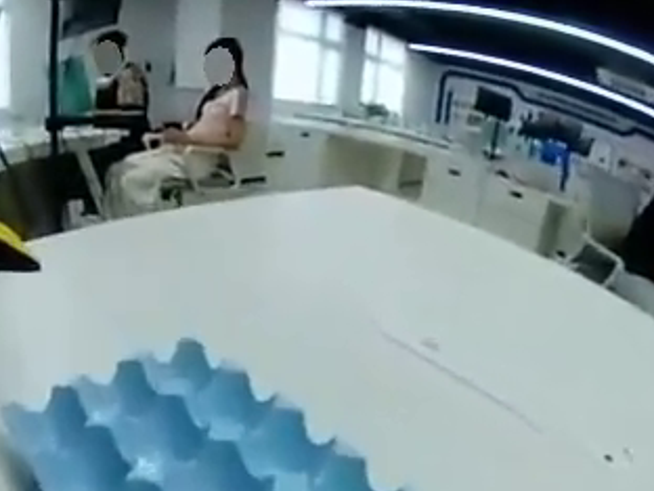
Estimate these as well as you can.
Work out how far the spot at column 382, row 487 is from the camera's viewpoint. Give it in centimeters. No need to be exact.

23 centimeters from the camera.

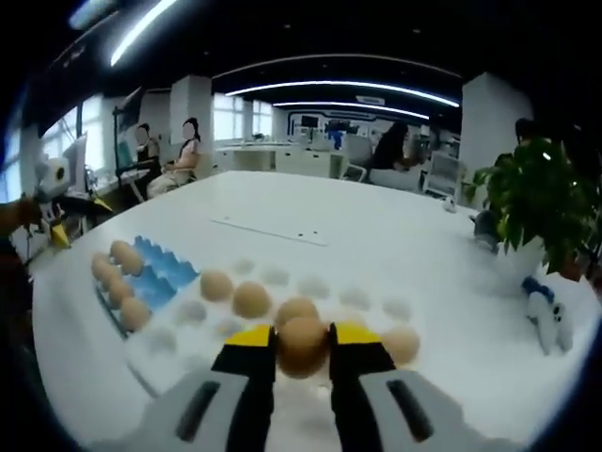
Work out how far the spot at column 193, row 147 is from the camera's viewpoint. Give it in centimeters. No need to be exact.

190 centimeters from the camera.

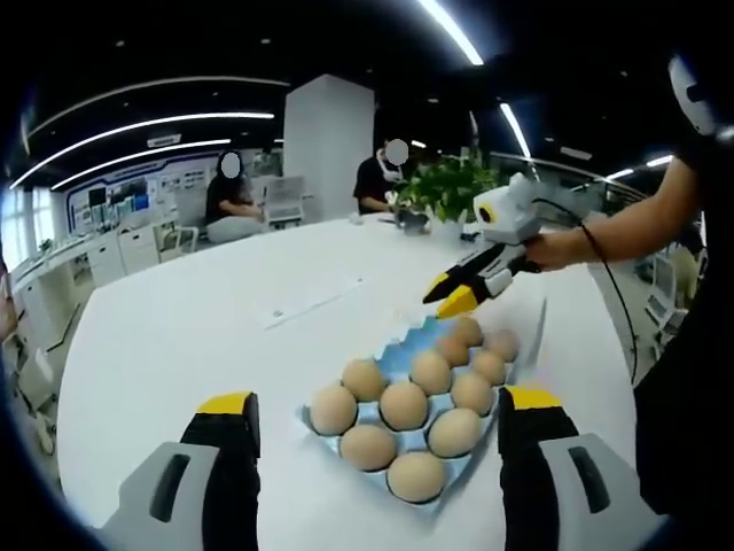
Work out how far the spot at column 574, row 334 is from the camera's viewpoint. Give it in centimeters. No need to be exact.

34 centimeters from the camera.

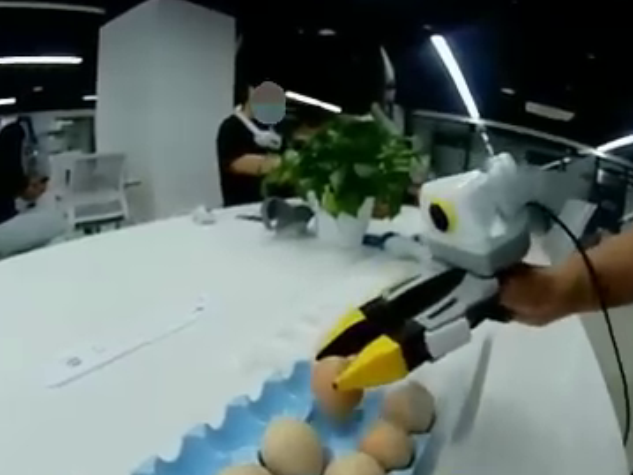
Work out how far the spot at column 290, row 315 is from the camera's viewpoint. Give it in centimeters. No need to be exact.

51 centimeters from the camera.

